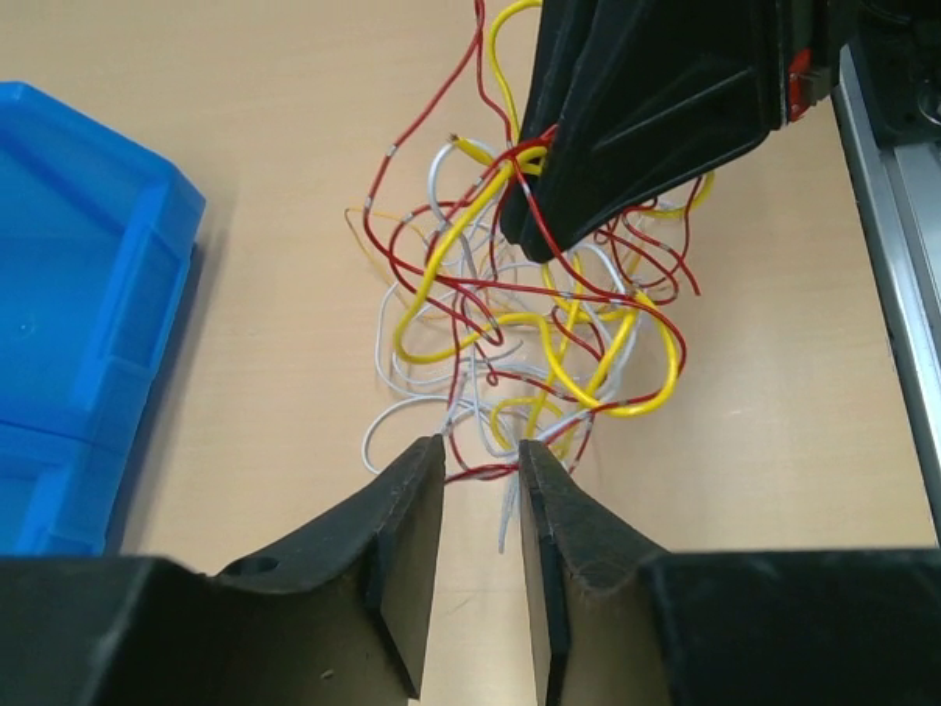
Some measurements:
Determine whether the blue bin seen at (98, 214) is within 80 centimeters of the end-effector fingertips.
a: No b: Yes
b
